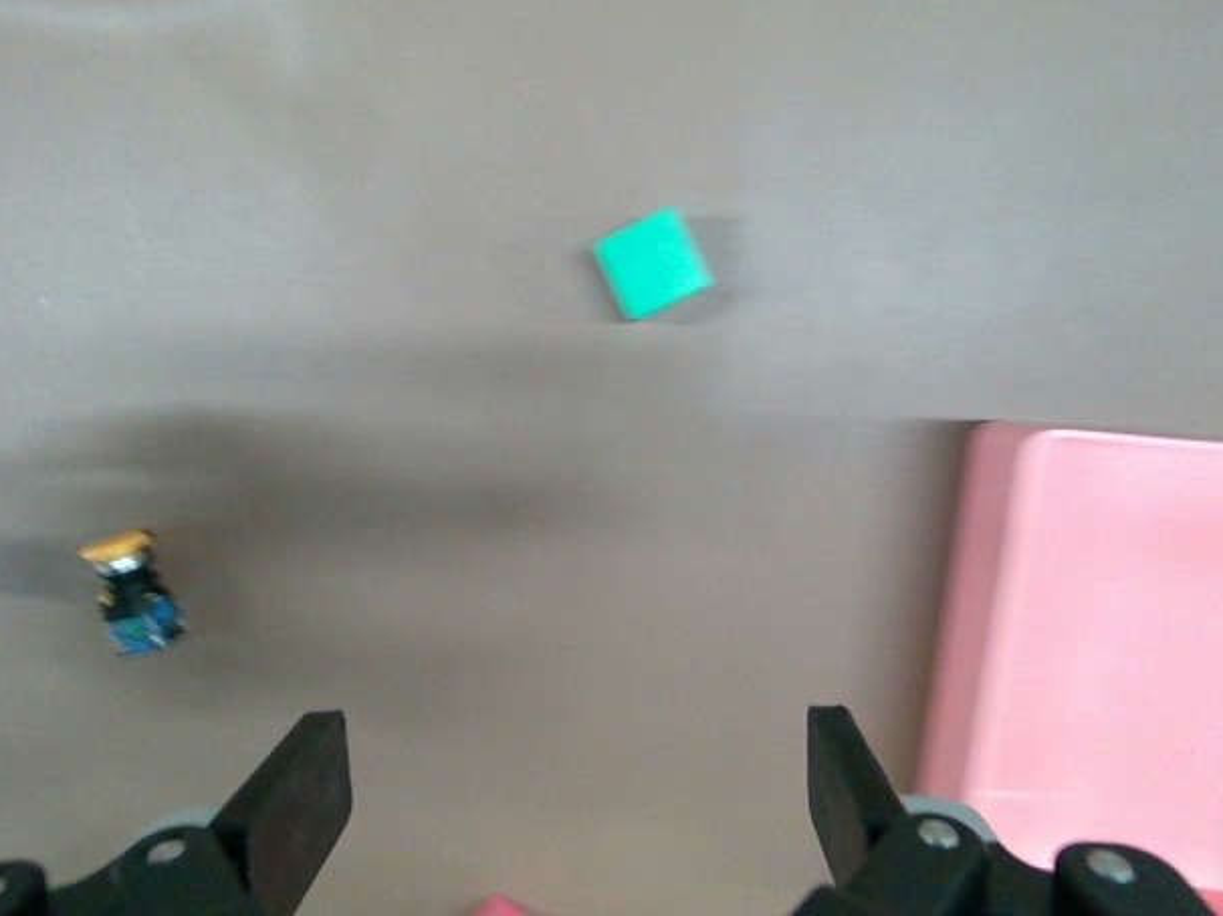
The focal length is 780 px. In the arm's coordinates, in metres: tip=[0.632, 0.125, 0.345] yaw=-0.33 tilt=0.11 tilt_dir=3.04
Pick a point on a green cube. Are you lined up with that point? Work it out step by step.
Green cube: pixel (652, 267)
Spot straight below the gripper: (665, 451)
Gap right in the picture ≈ -0.003 m
Gap up in the picture ≈ 0.113 m
Picture right, in the arm's axes = (cos(yaw), sin(yaw)) = (cos(-0.33), sin(-0.33)) = (0.946, -0.324)
Picture up, in the arm's axes = (-sin(yaw), cos(yaw)) = (0.324, 0.946)
Move = gap right × picture right + gap up × picture up = -0.003 × (0.946, -0.324) + 0.113 × (0.324, 0.946) = (0.034, 0.108) m
Goal = tip + move = (0.632, 0.125) + (0.034, 0.108) = (0.666, 0.233) m
Distance to move = √(0.034² + 0.108²) = 0.113 m
Lined up (within 0.02 m)? 0.113 ≥ 0.02, so no
